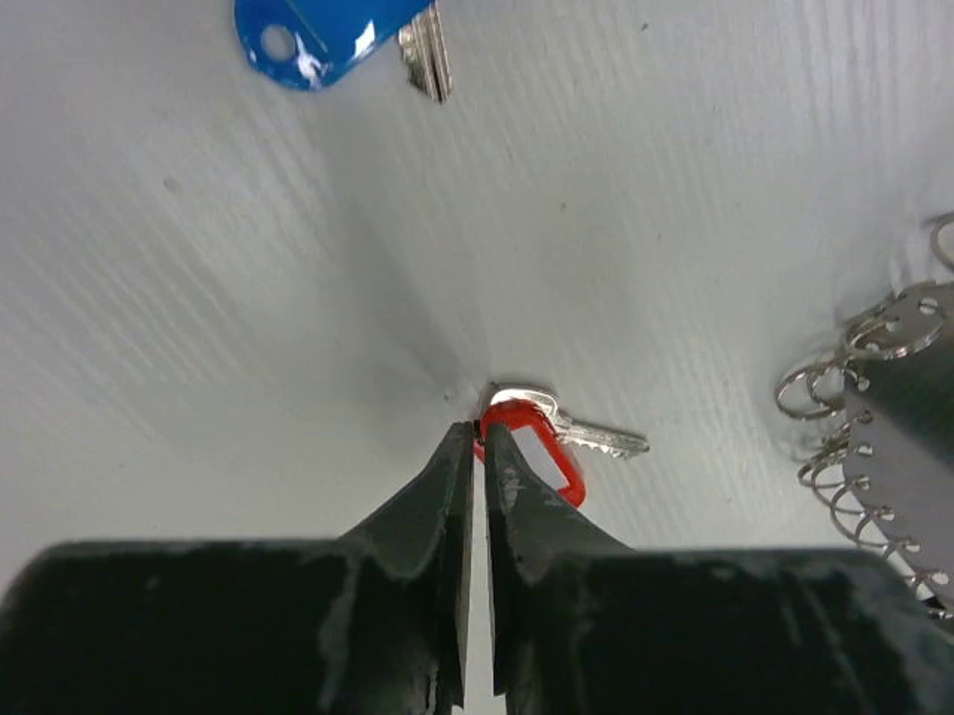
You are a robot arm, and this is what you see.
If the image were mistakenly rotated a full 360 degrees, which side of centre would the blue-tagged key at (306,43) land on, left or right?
left
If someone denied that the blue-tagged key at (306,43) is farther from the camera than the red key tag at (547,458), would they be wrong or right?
right
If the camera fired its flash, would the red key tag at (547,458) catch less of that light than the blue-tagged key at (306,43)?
yes
